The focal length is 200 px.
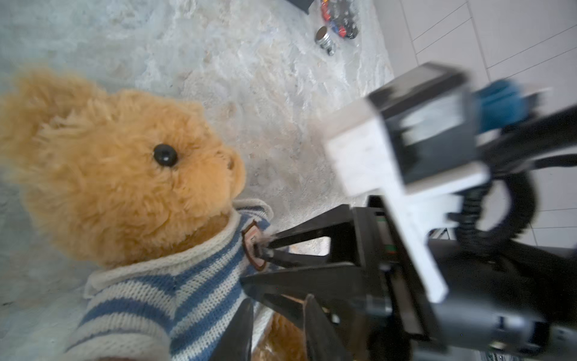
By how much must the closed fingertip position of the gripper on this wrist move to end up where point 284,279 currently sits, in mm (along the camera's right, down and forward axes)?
(4, -2, 26)

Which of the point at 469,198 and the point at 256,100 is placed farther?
the point at 256,100

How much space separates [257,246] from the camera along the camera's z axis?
0.159 meters

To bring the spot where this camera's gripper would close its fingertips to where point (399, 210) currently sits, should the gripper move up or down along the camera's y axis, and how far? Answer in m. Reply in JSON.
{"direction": "up", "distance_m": 0.044}

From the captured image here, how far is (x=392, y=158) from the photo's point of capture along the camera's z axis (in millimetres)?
69

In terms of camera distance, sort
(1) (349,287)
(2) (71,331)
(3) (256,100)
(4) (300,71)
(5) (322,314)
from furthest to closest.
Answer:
(4) (300,71), (3) (256,100), (2) (71,331), (1) (349,287), (5) (322,314)

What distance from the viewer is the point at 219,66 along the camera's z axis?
258 mm

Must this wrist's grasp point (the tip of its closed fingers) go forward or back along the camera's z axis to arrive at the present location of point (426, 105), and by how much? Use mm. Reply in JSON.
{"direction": "back", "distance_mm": 34}

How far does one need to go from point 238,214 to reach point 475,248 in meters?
0.148

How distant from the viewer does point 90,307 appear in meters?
0.100

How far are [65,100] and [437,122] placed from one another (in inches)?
6.93

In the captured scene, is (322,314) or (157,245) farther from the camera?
(157,245)

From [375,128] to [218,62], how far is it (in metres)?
0.261

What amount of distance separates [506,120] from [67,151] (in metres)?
0.190

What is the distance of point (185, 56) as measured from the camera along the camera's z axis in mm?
235

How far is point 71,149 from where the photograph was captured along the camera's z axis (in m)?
0.104

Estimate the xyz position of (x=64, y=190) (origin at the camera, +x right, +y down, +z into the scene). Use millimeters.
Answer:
(-108, -1, 101)

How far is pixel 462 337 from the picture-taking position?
3.93 inches

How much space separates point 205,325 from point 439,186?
13.3cm

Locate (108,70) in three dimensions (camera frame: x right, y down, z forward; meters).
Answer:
(-0.160, -0.108, 0.190)

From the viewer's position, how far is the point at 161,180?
11.3 centimetres

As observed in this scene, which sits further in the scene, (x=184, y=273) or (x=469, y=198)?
(x=184, y=273)

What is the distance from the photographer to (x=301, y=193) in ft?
0.994

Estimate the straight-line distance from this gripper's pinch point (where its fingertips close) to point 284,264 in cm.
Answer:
6.9

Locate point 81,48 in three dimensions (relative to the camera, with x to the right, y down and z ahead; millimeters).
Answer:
(-177, -121, 181)

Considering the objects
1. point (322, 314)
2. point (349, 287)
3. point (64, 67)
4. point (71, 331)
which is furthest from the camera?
point (64, 67)

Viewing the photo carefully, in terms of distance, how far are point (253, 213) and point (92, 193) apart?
0.116 metres
